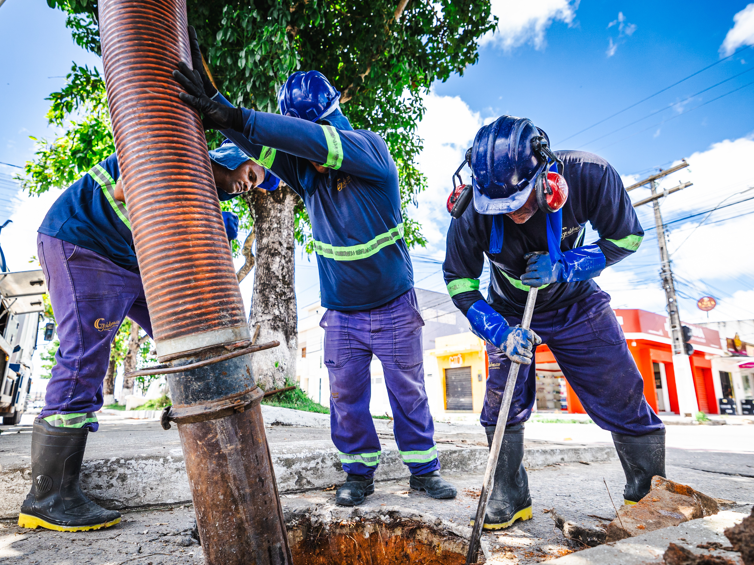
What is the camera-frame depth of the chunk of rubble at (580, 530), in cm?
194.9
